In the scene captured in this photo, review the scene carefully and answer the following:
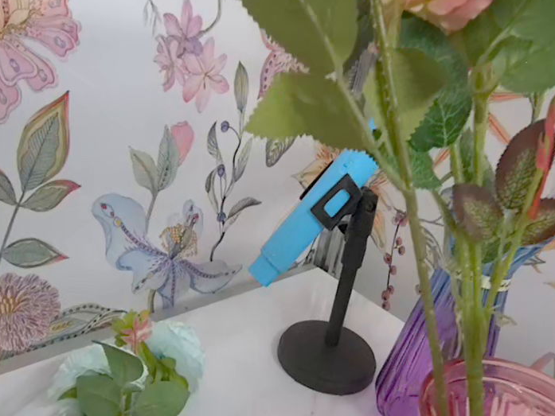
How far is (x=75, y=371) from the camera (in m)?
0.414

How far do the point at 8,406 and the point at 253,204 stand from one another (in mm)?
358

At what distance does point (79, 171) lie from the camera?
51.5cm

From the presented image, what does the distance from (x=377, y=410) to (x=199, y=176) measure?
30.8 cm

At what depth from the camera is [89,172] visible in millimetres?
521

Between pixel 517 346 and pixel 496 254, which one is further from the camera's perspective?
pixel 517 346

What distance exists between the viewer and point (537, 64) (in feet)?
0.725

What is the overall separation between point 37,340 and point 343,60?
465mm

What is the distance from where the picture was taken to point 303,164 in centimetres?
74.8

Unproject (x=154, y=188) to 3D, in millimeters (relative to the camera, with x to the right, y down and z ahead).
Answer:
(-126, -14, 579)

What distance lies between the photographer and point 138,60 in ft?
1.711

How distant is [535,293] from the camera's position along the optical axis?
0.645m

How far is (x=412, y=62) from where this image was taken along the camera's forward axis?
0.205 meters

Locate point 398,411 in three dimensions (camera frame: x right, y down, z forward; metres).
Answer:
(0.117, 0.185, 0.487)

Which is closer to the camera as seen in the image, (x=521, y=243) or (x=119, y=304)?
(x=521, y=243)

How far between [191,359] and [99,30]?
0.270 metres

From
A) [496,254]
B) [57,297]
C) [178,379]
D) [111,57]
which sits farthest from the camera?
[57,297]

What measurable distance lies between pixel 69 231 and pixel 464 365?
0.408 m

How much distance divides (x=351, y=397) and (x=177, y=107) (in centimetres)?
32.9

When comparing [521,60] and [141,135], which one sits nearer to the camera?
[521,60]

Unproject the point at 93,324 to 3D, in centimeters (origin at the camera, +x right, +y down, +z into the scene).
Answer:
(-19.6, 12.0, 57.9)

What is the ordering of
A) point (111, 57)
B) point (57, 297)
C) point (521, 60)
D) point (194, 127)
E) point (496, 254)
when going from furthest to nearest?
point (194, 127)
point (57, 297)
point (111, 57)
point (496, 254)
point (521, 60)

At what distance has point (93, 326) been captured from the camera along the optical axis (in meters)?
0.580
